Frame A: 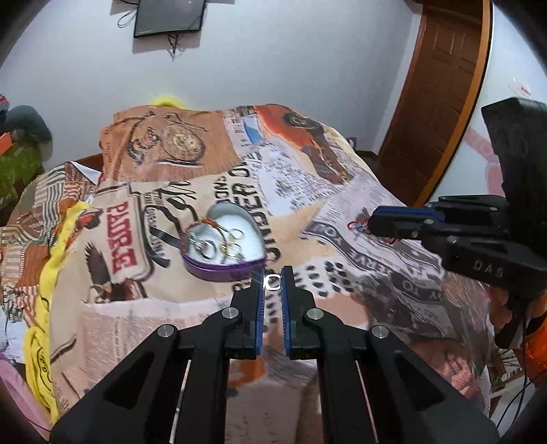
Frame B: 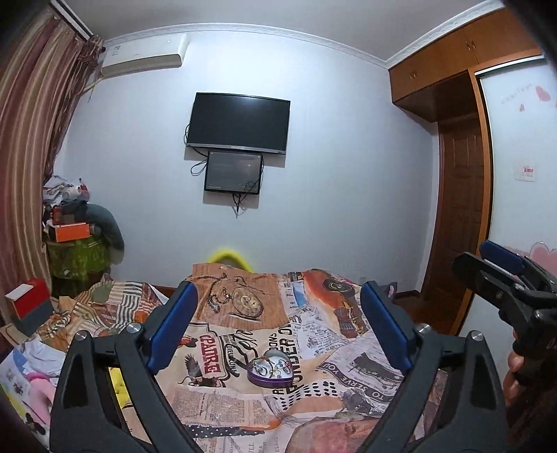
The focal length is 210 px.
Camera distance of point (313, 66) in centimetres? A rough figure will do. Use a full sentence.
The picture puts point (313, 66) at a depth of 150 centimeters.
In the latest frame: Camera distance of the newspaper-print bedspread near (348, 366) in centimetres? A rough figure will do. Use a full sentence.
The distance between the lens and the newspaper-print bedspread near (348, 366) is 39 centimeters.
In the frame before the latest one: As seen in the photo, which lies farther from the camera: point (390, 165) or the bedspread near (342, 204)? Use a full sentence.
Of point (390, 165) and the bedspread near (342, 204), the more remote from the camera is point (390, 165).
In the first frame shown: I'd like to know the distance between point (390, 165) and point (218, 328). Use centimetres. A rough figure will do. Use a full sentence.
The distance separating point (390, 165) and point (218, 328) is roughly 230 centimeters.
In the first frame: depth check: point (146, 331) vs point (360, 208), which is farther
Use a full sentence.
Of the pair point (146, 331) and point (360, 208), the one farther out is point (360, 208).
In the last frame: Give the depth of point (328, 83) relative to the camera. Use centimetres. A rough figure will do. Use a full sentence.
Along the camera's viewing axis, point (328, 83) is 154 centimeters out.
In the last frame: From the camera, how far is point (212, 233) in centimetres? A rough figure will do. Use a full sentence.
The estimated depth of point (212, 233) from the camera is 155 centimeters.
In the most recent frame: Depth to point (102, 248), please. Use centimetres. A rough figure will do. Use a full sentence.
Point (102, 248) has a depth from the camera of 123 centimeters.
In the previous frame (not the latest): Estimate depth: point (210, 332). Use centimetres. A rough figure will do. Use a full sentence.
Point (210, 332) lies at roughly 7 centimeters from the camera.
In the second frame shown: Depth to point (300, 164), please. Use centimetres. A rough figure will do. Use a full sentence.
In camera coordinates, point (300, 164) has a depth of 161 centimeters.
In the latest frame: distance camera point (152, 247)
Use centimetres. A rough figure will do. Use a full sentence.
The distance from the camera to point (152, 247) comes out to 147 centimeters.
